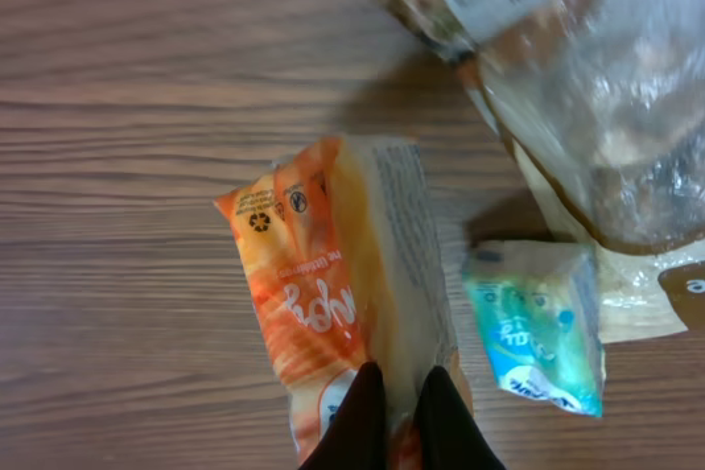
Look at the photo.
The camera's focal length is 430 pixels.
- Compute the real length of the teal packet at (x=530, y=279).
- 0.069 m.
- Can the hand, opened 0.09 m, get around the teal packet at (x=530, y=279)? (yes/no)
- Yes.
- What is the depth value of the teal packet at (x=530, y=279)?
- 0.162 m.
